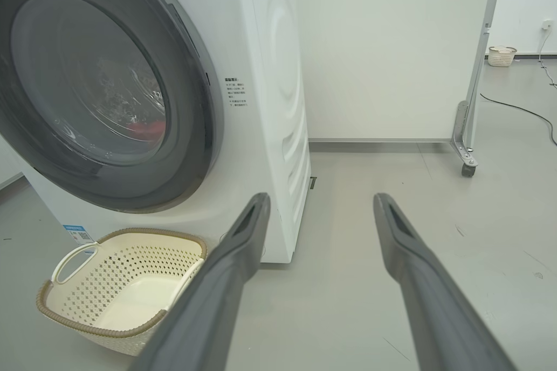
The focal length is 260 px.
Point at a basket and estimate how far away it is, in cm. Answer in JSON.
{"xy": [111, 301], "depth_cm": 59.7}
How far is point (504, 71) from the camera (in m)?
2.15
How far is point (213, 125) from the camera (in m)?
0.41
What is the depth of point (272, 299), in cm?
59.9
